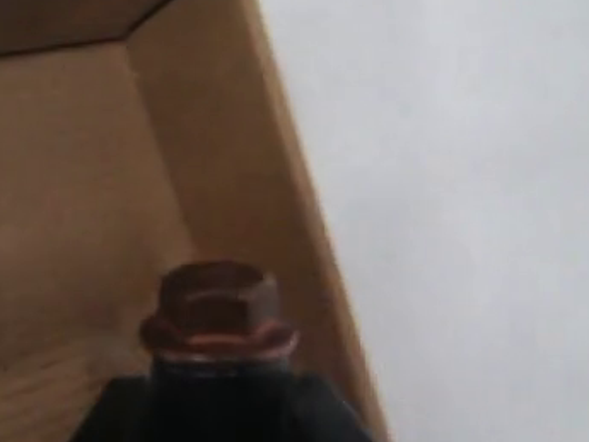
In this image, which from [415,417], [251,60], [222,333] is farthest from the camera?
[415,417]

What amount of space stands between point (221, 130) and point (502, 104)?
4.43 inches

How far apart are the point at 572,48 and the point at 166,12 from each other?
0.496ft

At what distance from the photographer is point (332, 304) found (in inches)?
6.02

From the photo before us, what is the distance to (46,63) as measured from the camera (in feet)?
0.575

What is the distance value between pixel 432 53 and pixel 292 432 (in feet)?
0.524

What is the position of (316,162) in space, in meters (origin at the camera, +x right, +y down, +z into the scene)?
(0.005, -0.015, 0.211)

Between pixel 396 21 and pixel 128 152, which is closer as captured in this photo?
pixel 128 152

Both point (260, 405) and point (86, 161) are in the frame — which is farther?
point (86, 161)

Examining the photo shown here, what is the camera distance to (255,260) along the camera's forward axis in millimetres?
169

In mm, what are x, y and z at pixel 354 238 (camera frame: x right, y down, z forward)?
(15, 4, 213)

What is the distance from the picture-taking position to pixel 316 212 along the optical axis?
154 mm

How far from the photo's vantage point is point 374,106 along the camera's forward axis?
224 mm

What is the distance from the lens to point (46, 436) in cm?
16.1

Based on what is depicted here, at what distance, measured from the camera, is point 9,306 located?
0.531ft

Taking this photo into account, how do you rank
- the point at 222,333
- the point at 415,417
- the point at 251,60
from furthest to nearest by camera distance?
the point at 415,417 → the point at 251,60 → the point at 222,333

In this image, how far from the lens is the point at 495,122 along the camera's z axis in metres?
0.247

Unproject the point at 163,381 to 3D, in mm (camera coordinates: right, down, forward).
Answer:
(-16, 20, 103)

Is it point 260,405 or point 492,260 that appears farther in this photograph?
point 492,260

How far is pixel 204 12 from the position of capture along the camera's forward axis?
0.160m

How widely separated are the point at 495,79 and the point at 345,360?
4.97 inches

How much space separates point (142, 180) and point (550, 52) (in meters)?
0.144

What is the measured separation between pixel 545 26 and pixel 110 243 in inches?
6.29
